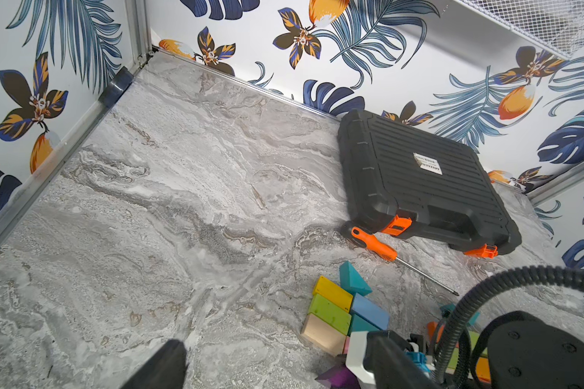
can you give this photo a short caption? tool case, screwdriver and colorful blocks
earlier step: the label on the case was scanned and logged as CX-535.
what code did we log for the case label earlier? CX-535
The purple block at pixel column 340, row 377, left or right of the fingertips, and how much? I need it in inches. No need to be exact. Reply in plain English. 3 inches right, more or less.
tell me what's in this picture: a black case with orange latches, an orange-handled screwdriver and a pile of colorful blocks sit on a grey marbled surface, with leafy floral panels behind them.
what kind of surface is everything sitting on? a grey marble-patterned surface
From the camera, how far is the purple block at pixel column 340, row 377? I need it in inches. No need to be exact. Reply in plain English. Roughly 12 inches from the viewpoint.
